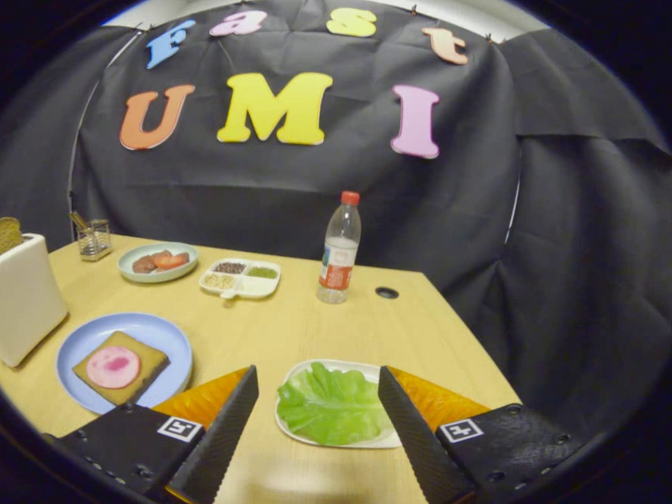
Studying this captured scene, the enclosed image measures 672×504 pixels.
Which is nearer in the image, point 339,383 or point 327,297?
point 339,383

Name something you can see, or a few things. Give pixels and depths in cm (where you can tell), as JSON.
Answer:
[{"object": "white divided dish", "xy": [240, 279], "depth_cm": 48.9}, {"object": "white toaster", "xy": [18, 299]}, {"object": "red cap", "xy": [350, 199], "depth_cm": 42.5}, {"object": "small glass holder", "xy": [94, 238]}, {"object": "blue plate", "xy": [166, 338], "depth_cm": 25.9}, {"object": "wooden table", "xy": [260, 325], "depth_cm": 36.7}]

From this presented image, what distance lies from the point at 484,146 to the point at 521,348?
79.2cm

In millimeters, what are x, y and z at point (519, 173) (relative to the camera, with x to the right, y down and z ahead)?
(675, -339, 673)

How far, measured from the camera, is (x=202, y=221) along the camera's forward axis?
75.6 centimetres

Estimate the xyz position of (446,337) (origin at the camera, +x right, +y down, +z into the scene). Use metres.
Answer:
(0.192, 0.166, 0.374)

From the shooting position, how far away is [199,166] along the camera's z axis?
69.4cm

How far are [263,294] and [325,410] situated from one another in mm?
287

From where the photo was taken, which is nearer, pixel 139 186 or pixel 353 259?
pixel 353 259

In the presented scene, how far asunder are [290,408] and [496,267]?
89.1 cm

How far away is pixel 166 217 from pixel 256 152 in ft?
1.370

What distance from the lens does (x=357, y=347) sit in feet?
1.116

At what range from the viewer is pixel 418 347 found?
1.139ft

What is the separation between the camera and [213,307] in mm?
398

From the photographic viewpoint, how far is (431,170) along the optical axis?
74.3cm

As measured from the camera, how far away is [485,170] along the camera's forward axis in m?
0.706

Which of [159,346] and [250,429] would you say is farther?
[159,346]

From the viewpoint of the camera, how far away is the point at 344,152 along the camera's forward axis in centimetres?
72.1
